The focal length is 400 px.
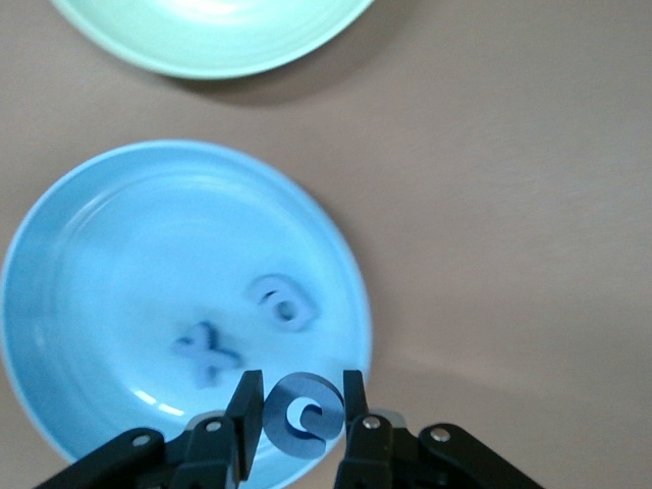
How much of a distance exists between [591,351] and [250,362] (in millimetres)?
199

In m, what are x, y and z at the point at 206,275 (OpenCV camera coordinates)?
(-0.073, 0.018, 0.236)

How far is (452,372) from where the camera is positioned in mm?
231

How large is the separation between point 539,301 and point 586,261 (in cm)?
3.3

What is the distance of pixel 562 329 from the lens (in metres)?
0.224

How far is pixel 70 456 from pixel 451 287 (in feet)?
0.819

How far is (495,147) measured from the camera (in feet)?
0.702

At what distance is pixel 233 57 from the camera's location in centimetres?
20.9

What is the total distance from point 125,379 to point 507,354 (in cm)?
23.6

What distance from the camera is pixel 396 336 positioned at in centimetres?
23.1

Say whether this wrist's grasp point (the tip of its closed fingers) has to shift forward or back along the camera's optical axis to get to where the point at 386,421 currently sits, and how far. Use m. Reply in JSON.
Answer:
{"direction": "back", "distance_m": 0.047}

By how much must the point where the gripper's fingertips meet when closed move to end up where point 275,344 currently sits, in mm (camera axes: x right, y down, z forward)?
(-20, -1, 69)

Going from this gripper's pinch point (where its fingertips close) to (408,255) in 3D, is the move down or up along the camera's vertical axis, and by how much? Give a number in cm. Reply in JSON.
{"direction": "up", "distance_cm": 5.5}

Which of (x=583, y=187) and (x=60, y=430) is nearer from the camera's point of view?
(x=583, y=187)

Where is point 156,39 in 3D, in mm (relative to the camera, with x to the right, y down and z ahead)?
(-94, -113, 214)

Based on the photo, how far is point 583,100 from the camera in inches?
8.18

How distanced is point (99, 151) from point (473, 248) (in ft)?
0.737

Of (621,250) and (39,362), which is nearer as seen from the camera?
(621,250)

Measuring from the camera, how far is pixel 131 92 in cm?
22.6

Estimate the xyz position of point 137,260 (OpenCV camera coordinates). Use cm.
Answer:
(-11.6, 0.9, 23.9)

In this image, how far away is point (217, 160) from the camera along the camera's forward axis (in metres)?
0.212

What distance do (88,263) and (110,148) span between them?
2.81 inches

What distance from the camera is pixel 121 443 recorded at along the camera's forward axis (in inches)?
4.19

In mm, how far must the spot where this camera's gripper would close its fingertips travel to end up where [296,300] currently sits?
69
